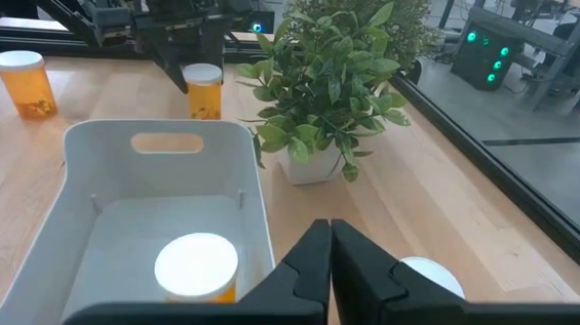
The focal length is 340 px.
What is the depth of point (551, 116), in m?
3.130
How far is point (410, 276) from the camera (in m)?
0.069
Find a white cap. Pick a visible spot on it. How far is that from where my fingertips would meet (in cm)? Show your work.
Where the fingertips would meet: pixel (332, 242), depth: about 10.9 cm
White cap: pixel (196, 262), depth: about 19.3 cm
Forward = object depth - fingertip depth = 19.3 - 10.9 = 8.4 cm
Right of the fingertips: about -7.0 cm
Down from the fingertips: about 2.6 cm
Straight-line distance = sqrt(forward^2 + right^2 + down^2) = sqrt(8.4^2 + (-7.0)^2 + 2.6^2) = 11.2 cm
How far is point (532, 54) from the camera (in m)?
3.336
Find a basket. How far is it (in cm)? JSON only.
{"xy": [142, 198], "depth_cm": 32.1}
